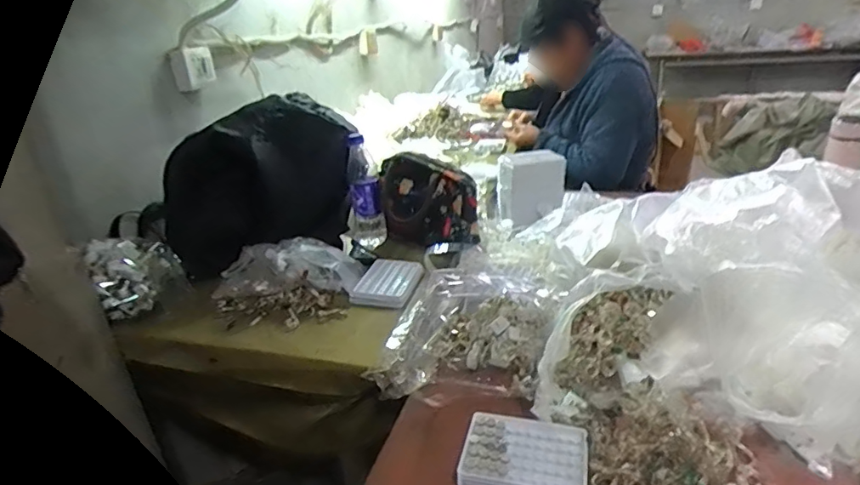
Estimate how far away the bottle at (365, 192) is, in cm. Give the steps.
Edges: (354, 132), (371, 251)
True span ~ 25.1 cm
Span in the image = sqrt((371 - 354)**2 + (251 - 132)**2) = 120 px
Focal length ~ 520 px
Distance = focal length * true span / span in the image = 520 * 25.1 / 120 = 108.8 cm
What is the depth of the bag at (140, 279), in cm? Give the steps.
Edges: (89, 278), (187, 279)
True span ~ 16.8 cm
Span in the image = sqrt((187 - 89)**2 + (279 - 278)**2) = 98 px
Distance = focal length * true span / span in the image = 520 * 16.8 / 98 = 89.1 cm
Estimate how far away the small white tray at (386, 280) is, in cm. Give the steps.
Edges: (349, 300), (422, 265)
True span ~ 14.3 cm
Span in the image = sqrt((422 - 349)**2 + (300 - 265)**2) = 81 px
Distance = focal length * true span / span in the image = 520 * 14.3 / 81 = 91.8 cm
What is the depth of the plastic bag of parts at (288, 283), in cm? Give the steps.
Edges: (211, 297), (365, 270)
True span ~ 26.9 cm
Span in the image = sqrt((365 - 211)**2 + (297 - 270)**2) = 156 px
Distance = focal length * true span / span in the image = 520 * 26.9 / 156 = 89.7 cm
